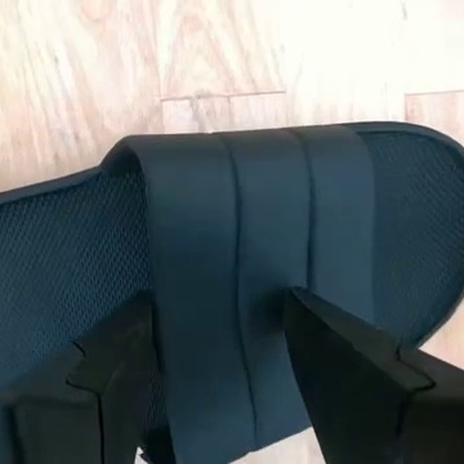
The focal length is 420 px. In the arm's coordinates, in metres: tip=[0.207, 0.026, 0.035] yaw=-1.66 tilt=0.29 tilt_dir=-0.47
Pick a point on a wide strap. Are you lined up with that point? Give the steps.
Wide strap: pixel (235, 258)
Going straight down, the gripper lands at: (215, 301)
Error right in the image ≈ 0.006 m
Error up in the image ≈ 0.012 m
Image right, in the arm's axes = (cos(yaw), sin(yaw)) = (cos(-1.66), sin(-1.66)) = (-0.089, -0.996)
Image up, in the arm's axes = (-sin(yaw), cos(yaw)) = (0.996, -0.089)
Move = error right * image right + error up * image up = 0.006 * (-0.089, -0.996) + 0.012 * (0.996, -0.089) = (0.011, -0.007) m
New position = tip + move = (0.207, 0.026) + (0.011, -0.007) = (0.218, 0.019) m
Length of the move = sqrt(0.011^2 + (-0.007)^2) = 0.013 m
Lined up (within 0.02 m)? 0.013 < 0.02, so yes
